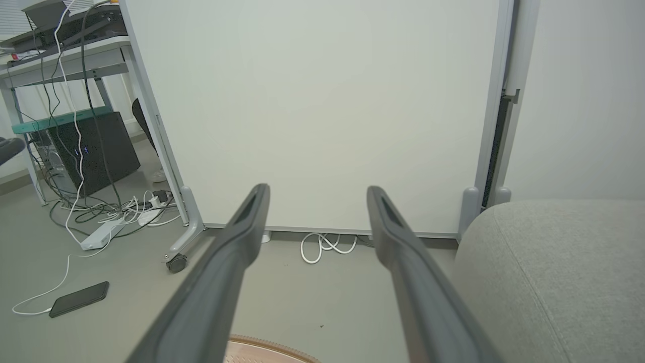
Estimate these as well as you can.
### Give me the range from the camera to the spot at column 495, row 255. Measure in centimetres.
I'd estimate 35.9cm.

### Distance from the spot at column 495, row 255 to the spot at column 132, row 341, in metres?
0.850m

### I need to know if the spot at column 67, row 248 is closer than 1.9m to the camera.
yes

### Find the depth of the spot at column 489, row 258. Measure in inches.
14.5in, roughly.

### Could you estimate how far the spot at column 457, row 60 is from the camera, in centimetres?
It's about 56.8cm away.

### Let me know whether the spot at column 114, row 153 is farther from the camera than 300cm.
no

